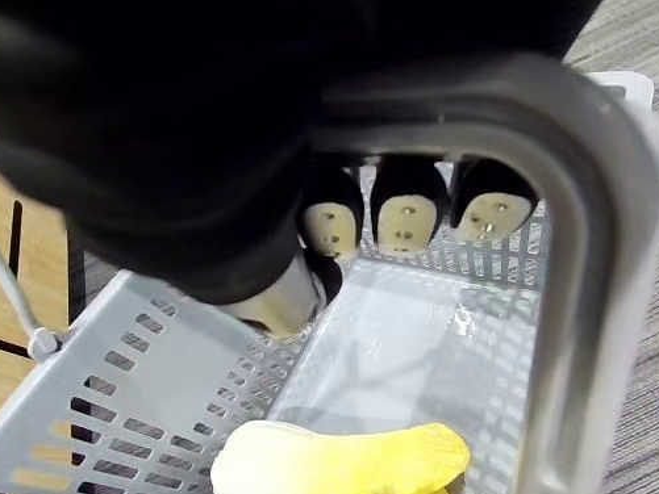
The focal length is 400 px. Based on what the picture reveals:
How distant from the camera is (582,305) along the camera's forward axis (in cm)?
6.7

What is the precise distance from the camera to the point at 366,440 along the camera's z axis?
270 millimetres

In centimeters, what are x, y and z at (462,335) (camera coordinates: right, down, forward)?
(11.2, 7.5, 33.2)

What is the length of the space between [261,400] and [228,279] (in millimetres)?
306

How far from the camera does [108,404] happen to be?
244 millimetres

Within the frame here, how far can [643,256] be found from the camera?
0.198 ft

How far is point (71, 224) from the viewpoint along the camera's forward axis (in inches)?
2.57

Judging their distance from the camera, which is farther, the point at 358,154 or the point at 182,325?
the point at 182,325

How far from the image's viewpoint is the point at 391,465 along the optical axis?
25.3cm

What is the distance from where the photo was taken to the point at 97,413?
0.784 feet

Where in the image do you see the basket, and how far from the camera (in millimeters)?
[116, 460], 251 millimeters

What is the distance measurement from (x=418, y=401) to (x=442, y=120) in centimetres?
30.0

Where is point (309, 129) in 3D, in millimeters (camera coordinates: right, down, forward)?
(-3, -21, 70)

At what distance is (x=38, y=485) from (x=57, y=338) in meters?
0.081

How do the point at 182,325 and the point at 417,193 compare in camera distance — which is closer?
the point at 417,193

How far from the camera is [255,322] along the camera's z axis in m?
0.102

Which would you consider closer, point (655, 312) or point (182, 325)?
point (182, 325)

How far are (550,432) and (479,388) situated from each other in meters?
0.247
